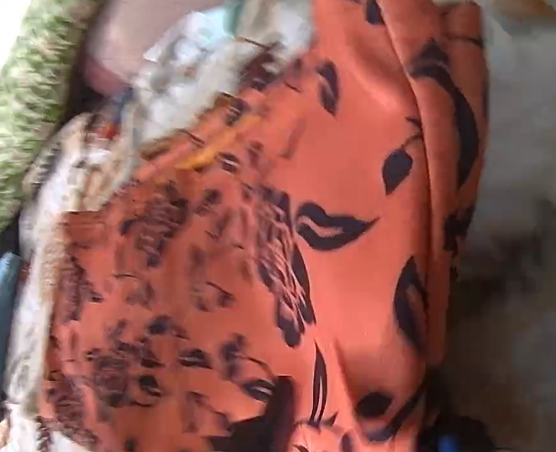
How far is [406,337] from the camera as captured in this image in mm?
85

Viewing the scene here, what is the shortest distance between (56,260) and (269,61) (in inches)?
17.01

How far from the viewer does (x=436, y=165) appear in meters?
0.086

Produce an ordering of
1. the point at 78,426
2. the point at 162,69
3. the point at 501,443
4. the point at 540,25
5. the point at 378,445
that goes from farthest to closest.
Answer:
the point at 162,69 > the point at 78,426 > the point at 540,25 > the point at 501,443 > the point at 378,445

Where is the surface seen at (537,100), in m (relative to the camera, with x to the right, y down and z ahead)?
(0.137, -0.076, 0.175)

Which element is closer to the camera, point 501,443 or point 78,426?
point 501,443

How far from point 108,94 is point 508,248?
2.137ft

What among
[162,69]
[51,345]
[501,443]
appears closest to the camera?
[501,443]

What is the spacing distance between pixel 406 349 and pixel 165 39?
544mm

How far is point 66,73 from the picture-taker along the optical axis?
539mm

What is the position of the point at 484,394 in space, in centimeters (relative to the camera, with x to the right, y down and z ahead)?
(8.9, 7.3, 14.2)

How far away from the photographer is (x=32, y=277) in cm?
61.3

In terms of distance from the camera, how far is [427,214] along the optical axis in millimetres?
87

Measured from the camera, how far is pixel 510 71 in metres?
0.191

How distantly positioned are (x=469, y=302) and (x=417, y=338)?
0.098m

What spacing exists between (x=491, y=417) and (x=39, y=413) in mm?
552

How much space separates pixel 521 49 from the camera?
0.188 metres

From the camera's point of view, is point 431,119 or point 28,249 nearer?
point 431,119

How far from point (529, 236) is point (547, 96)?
8.5 centimetres

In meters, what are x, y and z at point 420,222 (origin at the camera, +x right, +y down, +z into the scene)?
(0.033, -0.001, 0.087)

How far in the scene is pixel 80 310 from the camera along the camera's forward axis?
367 mm

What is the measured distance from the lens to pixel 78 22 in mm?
464
